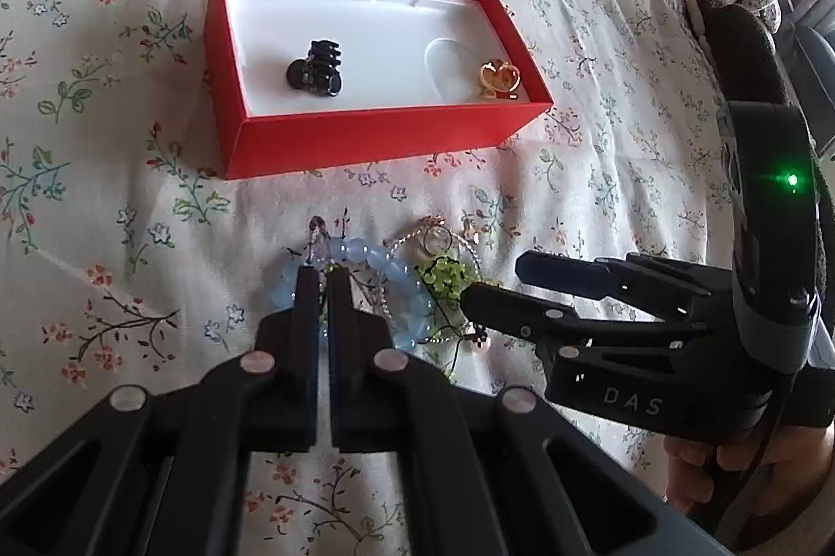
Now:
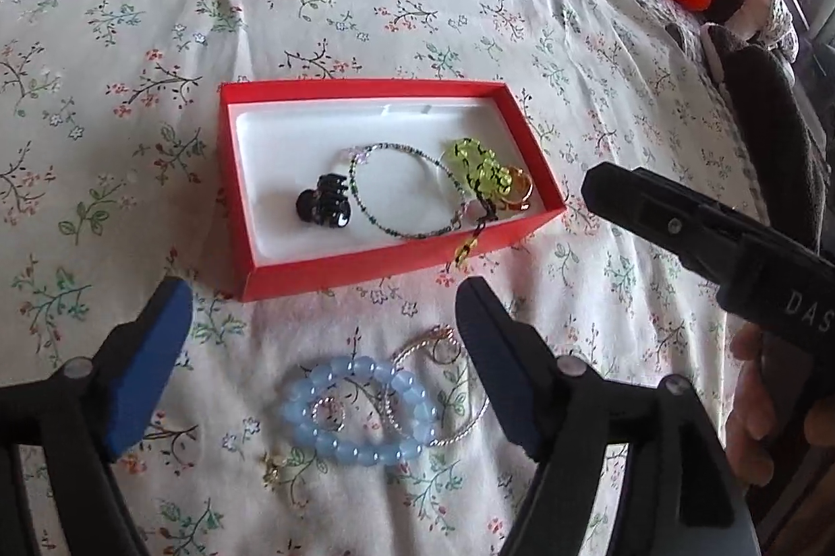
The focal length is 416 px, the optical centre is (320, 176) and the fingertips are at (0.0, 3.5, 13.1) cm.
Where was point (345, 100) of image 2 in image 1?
out of view
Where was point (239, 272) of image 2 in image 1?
[224, 144]
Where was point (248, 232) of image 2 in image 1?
[239, 88]
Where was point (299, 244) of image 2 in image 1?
[290, 106]
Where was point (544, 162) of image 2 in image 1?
[530, 58]
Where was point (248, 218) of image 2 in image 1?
[238, 78]
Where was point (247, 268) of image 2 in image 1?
[236, 127]
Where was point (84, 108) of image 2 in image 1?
out of view
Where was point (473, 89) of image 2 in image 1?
out of view
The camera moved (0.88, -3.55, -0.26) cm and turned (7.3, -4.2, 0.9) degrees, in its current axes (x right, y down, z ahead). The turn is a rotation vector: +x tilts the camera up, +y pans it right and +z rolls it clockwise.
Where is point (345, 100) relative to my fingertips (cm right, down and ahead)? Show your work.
Match in image 1: out of view, so can't triangulate
Depth ≈ 21.8 cm
Right of the camera = (x − centre x) × depth ÷ focal length = (345 − 320) × 21.8 ÷ 416 = 1.3 cm
Down from the camera = (y − centre y) × depth ÷ focal length = (100 − 176) × 21.8 ÷ 416 = -4.0 cm
From the fingertips = (right, down, depth) − fingertips = (1.3, -4.0, 21.8) − (0.0, 3.5, 13.1) = (1.3, -7.5, 8.7) cm
Would closing now pinch that exact spot? no
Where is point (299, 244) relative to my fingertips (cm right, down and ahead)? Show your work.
Match in image 1: (290, 106)
Lens distortion: small
Corrected for the turn = (290, 106) rotated by (-7.3, 4.2, -0.9) degrees = (320, 160)
Shift in y = 160 − 244 = -84 px
Pixels from centre = 160 − 176 = -16 px
Depth = (focal length × move down − pixels from centre × move ahead) ÷ shift = (416 × (-3.55) − (-16) × (-0.26)) ÷ (-84) = (-1476.8 − 4.16) ÷ (-84) = -1480.96 ÷ (-84) = 17.6 cm
Right of the camera = (x − centre x) × depth ÷ focal length = (299 − 320) × 17.6 ÷ 416 = -0.9 cm
Down from the camera = (y − centre y) × depth ÷ focal length = (244 − 176) × 17.6 ÷ 416 = 2.9 cm
From the fingertips = (right, down, depth) − fingertips = (-0.9, 2.9, 17.6) − (0.0, 3.5, 13.1) = (-0.9, -0.6, 4.5) cm
Would closing now pinch that exact spot? no
